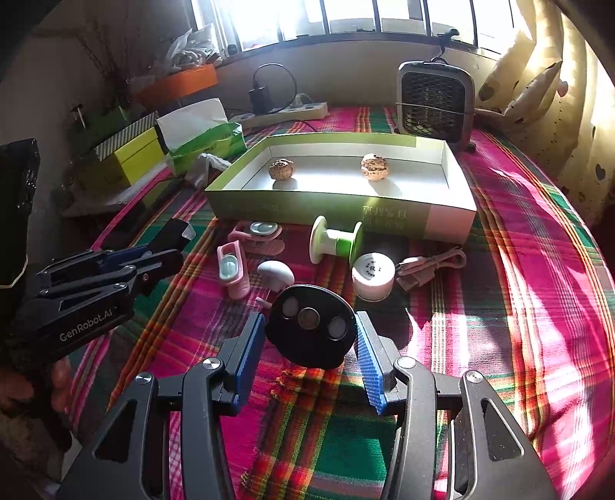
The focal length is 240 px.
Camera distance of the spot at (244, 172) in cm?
26.7 centimeters
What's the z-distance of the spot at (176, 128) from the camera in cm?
30.8 centimeters
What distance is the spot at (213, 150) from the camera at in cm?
33.4 centimeters
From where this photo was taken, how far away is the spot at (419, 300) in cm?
13.9 centimeters
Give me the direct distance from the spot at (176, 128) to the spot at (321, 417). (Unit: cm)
42.5 centimeters
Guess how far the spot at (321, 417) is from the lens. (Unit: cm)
10.3 centimeters
